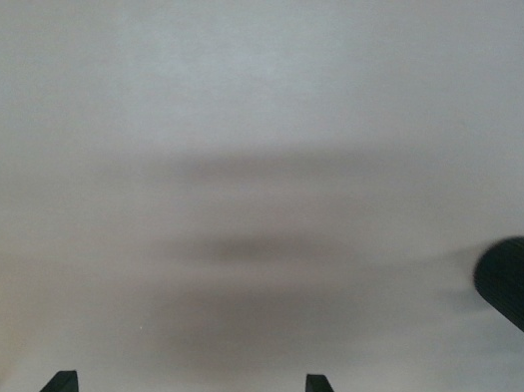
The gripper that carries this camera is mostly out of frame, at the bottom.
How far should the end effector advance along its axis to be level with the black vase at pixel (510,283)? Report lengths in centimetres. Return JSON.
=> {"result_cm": 25.4}
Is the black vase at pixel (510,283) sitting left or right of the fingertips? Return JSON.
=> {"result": "right"}
